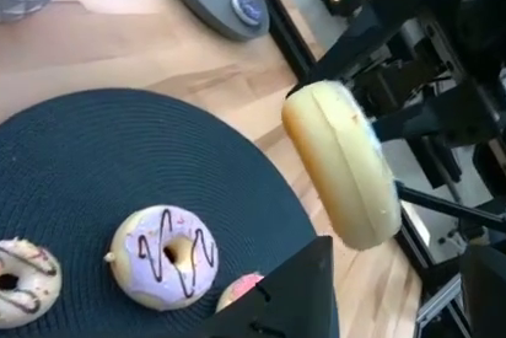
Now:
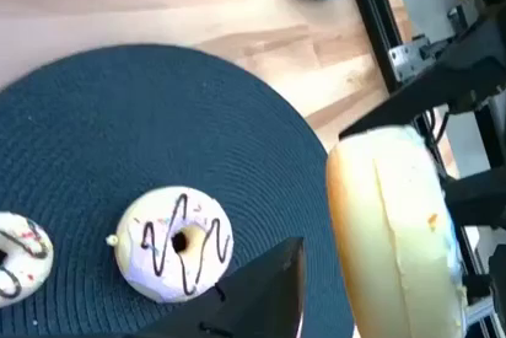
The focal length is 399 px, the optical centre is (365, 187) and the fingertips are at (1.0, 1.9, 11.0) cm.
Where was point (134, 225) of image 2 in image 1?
[129, 239]
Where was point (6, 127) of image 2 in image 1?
out of view
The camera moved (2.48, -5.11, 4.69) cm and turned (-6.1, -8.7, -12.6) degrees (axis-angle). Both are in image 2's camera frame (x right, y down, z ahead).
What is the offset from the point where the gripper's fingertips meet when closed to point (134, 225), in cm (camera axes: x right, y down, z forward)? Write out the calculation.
Match in image 1: (129, 239)
Lens distortion: small
With the camera's turn undone = (129, 239) rotated by (6.1, 8.7, 12.6) degrees = (204, 152)
Disparity in y = 152 - 225 = -73 px
Pixels from centre = 152 - 187 = -35 px
Depth = (focal length * move down - pixels from centre * move ahead) / disparity = (399 * (-5.11) - (-35) * 4.69) / (-73) = (-2038.89 - (-164.15)) / (-73) = -1874.74 / (-73) = 25.7 cm
Right of the camera: about -15.0 cm
Down from the camera: about 2.5 cm
Offset = (right, down, depth) - fingertips = (-15.0, 2.5, 25.7) - (1.0, 1.9, 11.0) = (-16.0, 0.6, 14.7) cm
Would closing now pinch that exact spot? no
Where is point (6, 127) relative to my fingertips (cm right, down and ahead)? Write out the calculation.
Match in image 1: out of view, so can't triangulate
Depth: about 22.7 cm
Right of the camera: about -20.7 cm
Down from the camera: about -3.5 cm
Offset = (right, down, depth) - fingertips = (-20.7, -3.5, 22.7) - (1.0, 1.9, 11.0) = (-21.7, -5.4, 11.7) cm
Would closing now pinch that exact spot? no
